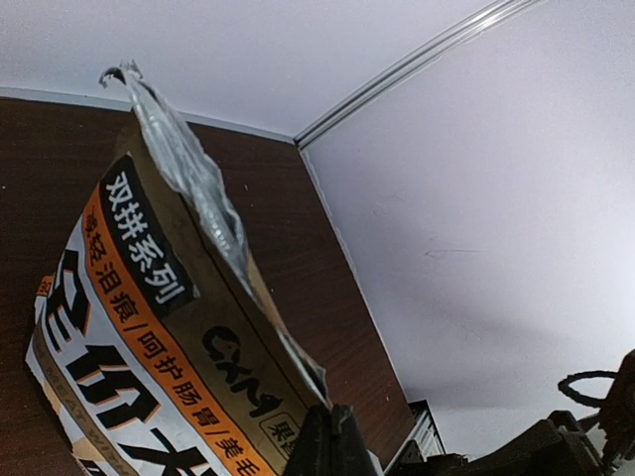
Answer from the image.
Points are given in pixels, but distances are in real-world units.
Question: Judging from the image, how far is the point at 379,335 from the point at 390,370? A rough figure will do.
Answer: 8 centimetres.

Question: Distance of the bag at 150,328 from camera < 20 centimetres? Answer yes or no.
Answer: Yes.

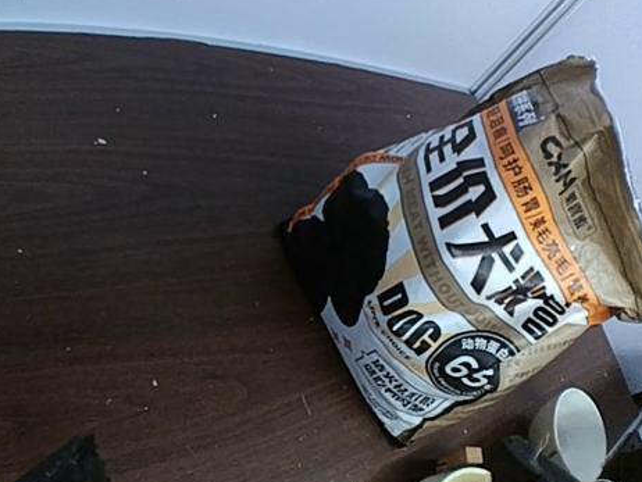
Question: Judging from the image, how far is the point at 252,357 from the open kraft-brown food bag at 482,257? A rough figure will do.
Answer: 21 centimetres.

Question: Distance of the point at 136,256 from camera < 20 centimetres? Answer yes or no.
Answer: No.

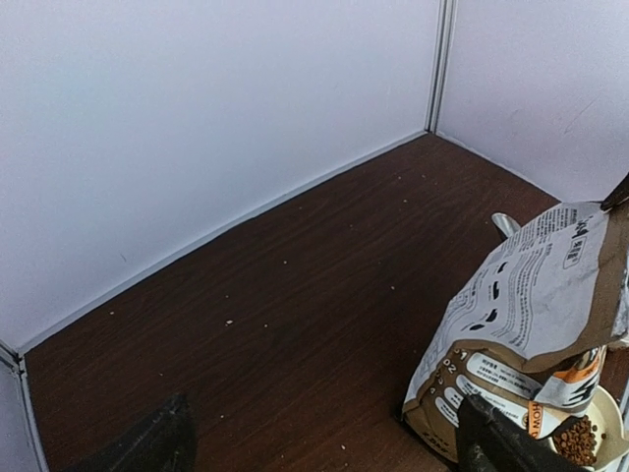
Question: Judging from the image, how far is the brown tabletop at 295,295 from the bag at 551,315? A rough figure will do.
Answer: 37 centimetres.

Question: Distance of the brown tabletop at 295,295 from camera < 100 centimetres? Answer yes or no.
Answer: Yes.

